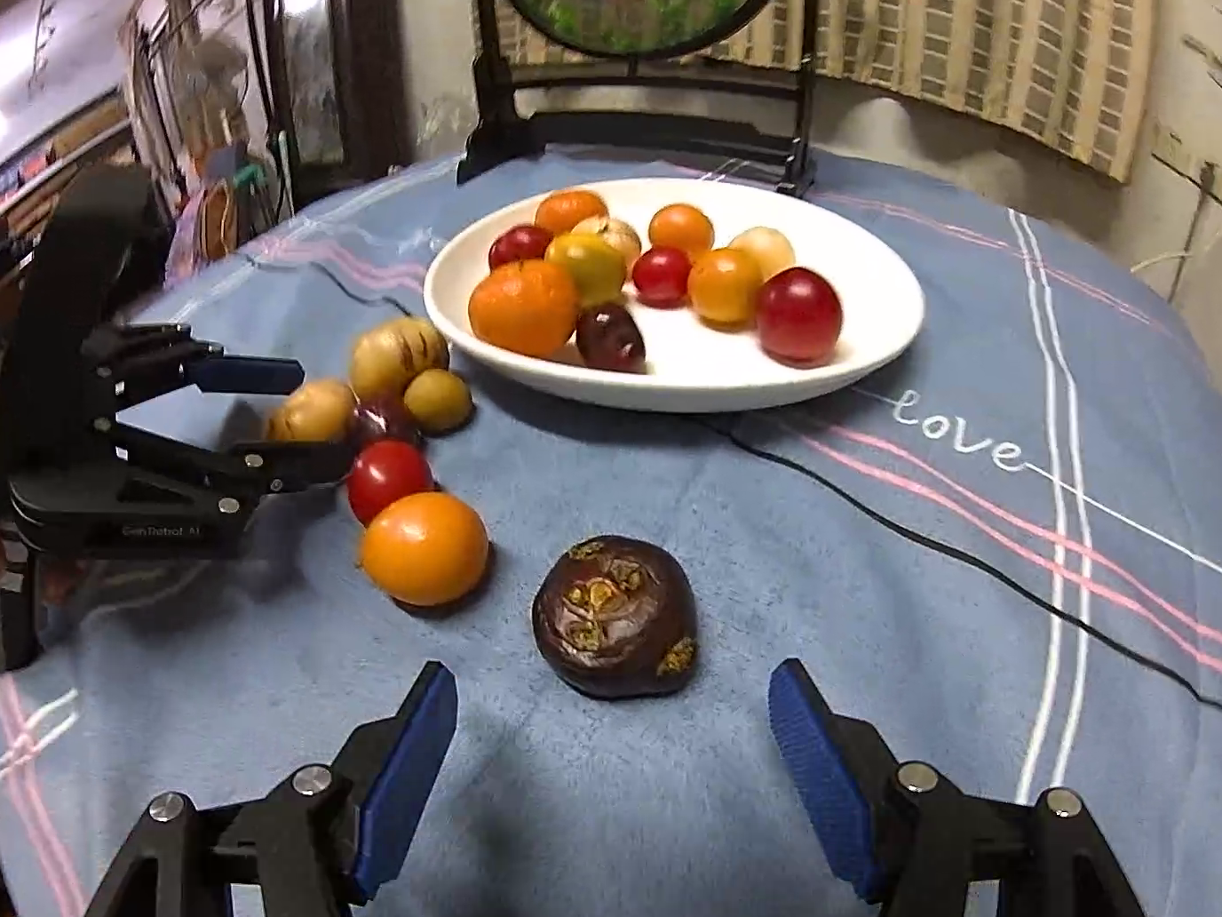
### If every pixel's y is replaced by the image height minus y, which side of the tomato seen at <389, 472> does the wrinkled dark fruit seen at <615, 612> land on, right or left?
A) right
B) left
A

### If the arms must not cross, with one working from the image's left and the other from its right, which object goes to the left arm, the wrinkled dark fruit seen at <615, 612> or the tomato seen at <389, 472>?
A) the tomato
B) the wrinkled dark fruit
A

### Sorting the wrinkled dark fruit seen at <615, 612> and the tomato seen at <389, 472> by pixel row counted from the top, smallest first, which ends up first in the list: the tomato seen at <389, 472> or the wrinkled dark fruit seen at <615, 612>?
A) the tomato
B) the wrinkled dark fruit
A

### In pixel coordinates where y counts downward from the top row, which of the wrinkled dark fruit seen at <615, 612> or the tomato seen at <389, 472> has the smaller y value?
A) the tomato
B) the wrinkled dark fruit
A

